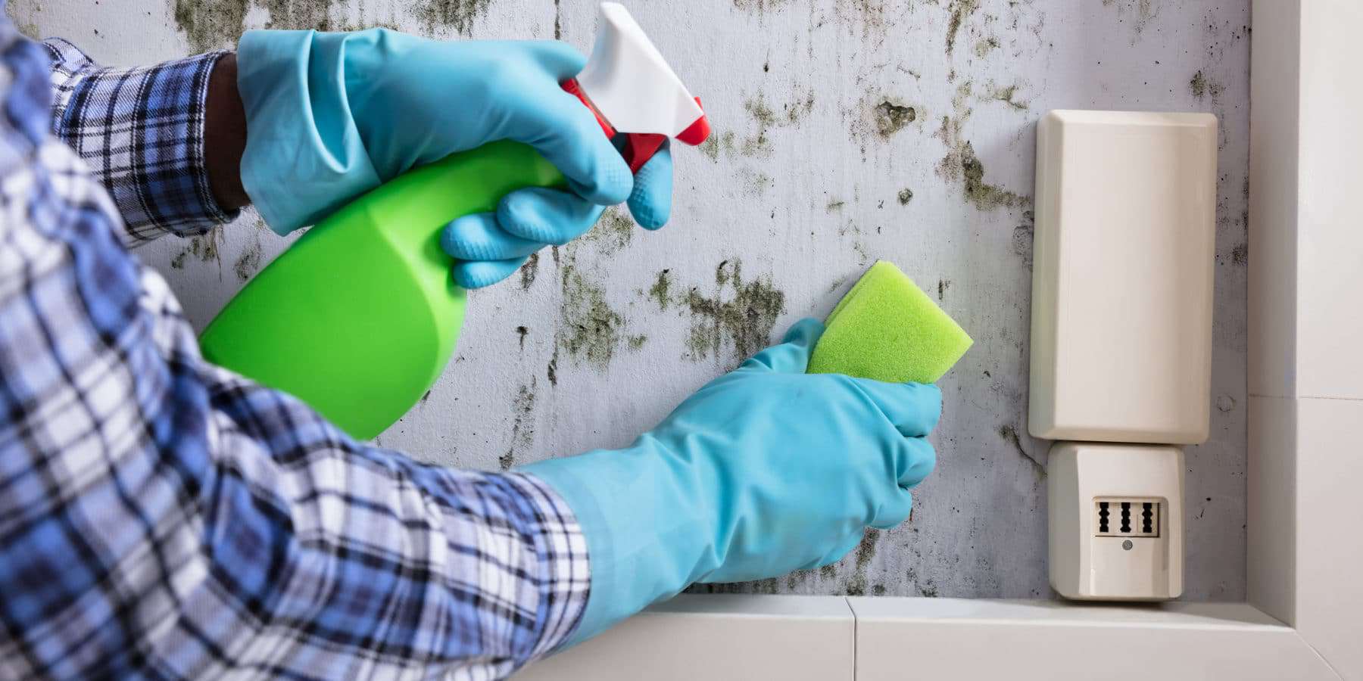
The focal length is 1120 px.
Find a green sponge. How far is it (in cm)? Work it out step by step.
Position in the image: (889, 333)
Opposite edges: (824, 330), (974, 340)
Apparent span = √((974 - 824)² + (340 - 330)²) = 150 px
True span ≈ 8.5 cm
Depth = focal length · true span / apparent span = 1120 · 8.5 / 150 = 63.5 cm
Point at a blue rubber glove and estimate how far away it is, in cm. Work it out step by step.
Position in the image: (417, 122)
Opposite edges: (241, 98), (667, 160)
Apparent span = √((667 - 241)² + (160 - 98)²) = 430 px
True span ≈ 20.7 cm
Depth = focal length · true span / apparent span = 1120 · 20.7 / 430 = 53.9 cm
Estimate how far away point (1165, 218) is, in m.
0.64
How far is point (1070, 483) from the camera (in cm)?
65.2
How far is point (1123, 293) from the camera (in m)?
0.64
